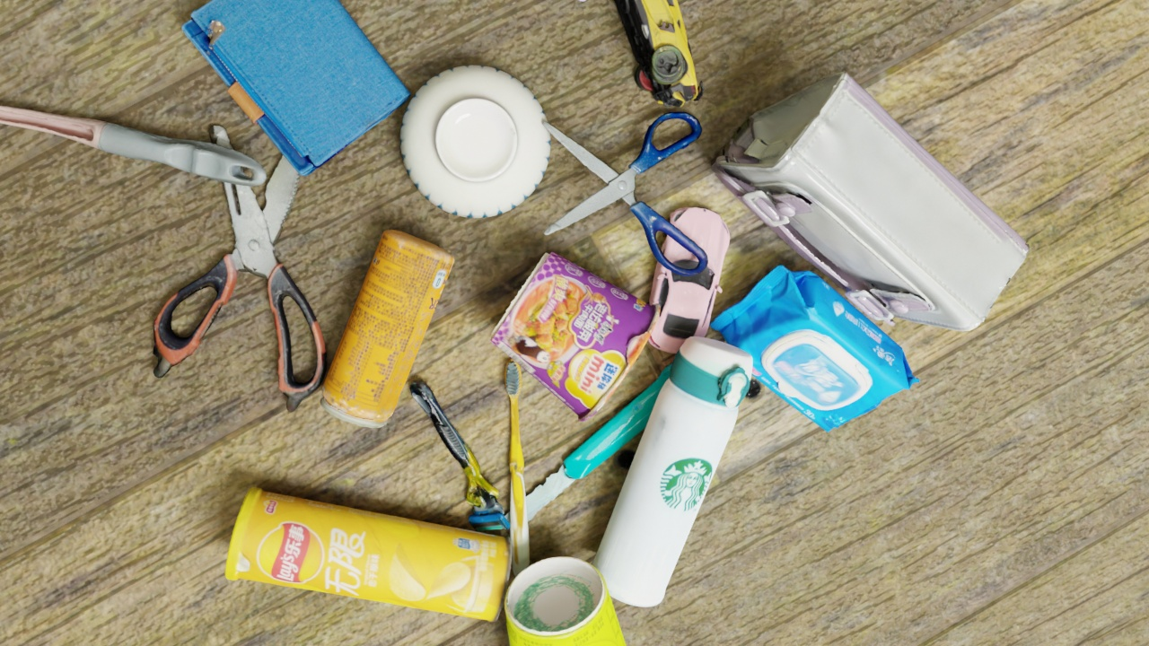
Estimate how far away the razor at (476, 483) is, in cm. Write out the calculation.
Edge pixels: (422, 381), (491, 532)
Physical size across the view ≈ 13.8 cm
Size in pixels = √((491 − 422)² + (532 − 381)²) = 166 px
Focal length ≈ 820 px
Depth = focal length × physical size ÷ size in pixels = 820 × 13.8 ÷ 166 = 68.2 cm
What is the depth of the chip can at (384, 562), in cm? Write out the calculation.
Edge pixels: (233, 531), (505, 585)
Physical size across the view ≈ 22.3 cm
Size in pixels = √((505 − 233)² + (585 − 531)²) = 277 px
Depth = focal length × physical size ÷ size in pixels = 820 × 22.3 ÷ 277 = 66.0 cm
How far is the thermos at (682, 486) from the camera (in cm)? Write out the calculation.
Edge pixels: (725, 342), (621, 602)
Physical size across the view ≈ 22.8 cm
Size in pixels = √((725 − 621)² + (602 − 342)²) = 280 px
Depth = focal length × physical size ÷ size in pixels = 820 × 22.8 ÷ 280 = 66.8 cm
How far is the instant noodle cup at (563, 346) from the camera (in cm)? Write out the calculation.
Edge pixels: (516, 293), (629, 370)
Physical size across the view ≈ 10.5 cm
Size in pixels = √((629 − 516)² + (370 − 293)²) = 137 px
Depth = focal length × physical size ÷ size in pixels = 820 × 10.5 ÷ 137 = 62.8 cm
